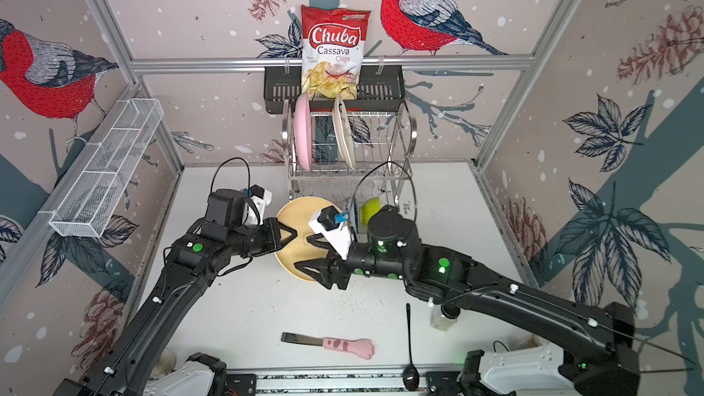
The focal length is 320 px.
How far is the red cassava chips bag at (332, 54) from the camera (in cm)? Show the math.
Edges: (301, 51), (363, 56)
Actual size ≈ 16.9 cm
Size in pixels = √((363 − 301)² + (56 − 51)²) = 62 px
Distance from the camera = focal length × actual size ÷ size in pixels = 320 × 16.9 ÷ 62 = 87.2 cm
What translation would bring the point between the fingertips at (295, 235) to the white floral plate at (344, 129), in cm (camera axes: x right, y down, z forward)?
13.0, -27.4, 15.6
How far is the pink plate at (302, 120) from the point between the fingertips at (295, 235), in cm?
26.2
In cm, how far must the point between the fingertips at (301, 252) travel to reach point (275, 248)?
5.2
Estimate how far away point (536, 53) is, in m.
0.924
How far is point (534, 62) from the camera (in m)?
0.935
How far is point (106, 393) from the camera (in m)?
0.380
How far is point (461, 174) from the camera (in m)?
1.201
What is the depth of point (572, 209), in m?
0.818
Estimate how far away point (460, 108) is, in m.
1.108
